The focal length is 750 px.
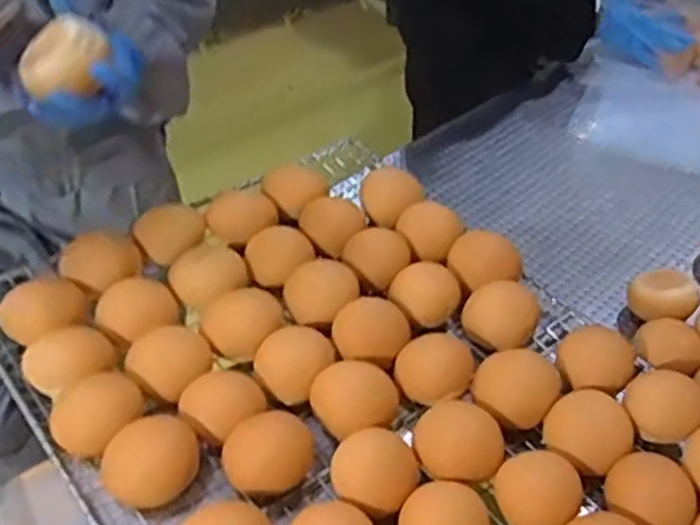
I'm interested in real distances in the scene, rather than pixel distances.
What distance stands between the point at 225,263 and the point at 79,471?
0.862 ft

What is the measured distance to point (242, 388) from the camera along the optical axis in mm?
734

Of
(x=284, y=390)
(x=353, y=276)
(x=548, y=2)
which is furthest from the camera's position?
(x=548, y=2)

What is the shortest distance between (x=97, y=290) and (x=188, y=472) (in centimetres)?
27.4

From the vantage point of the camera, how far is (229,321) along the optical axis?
0.802 m

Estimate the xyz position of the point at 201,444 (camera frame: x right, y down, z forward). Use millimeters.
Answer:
(-134, 169, 708)

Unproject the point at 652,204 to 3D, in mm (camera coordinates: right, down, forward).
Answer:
(419, -81, 1009)

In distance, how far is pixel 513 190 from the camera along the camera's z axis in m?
1.049

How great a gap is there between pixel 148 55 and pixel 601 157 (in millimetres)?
640

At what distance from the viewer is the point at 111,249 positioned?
900 mm

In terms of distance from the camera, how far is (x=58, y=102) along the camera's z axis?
2.415 ft

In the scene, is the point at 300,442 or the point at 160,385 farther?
the point at 160,385

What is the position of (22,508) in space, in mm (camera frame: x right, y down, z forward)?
(-285, 219, 693)

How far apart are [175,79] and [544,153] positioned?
52.1cm

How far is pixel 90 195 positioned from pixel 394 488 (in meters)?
0.604

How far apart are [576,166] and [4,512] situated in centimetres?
83.9

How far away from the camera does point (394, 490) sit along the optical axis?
642 mm

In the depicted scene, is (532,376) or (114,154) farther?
(114,154)

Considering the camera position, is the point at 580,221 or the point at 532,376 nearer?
the point at 532,376

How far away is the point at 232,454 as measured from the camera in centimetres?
68.9

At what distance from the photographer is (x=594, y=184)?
1.063m

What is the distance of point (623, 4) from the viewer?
4.116 ft

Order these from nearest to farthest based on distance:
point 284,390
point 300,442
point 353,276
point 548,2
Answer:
1. point 300,442
2. point 284,390
3. point 353,276
4. point 548,2
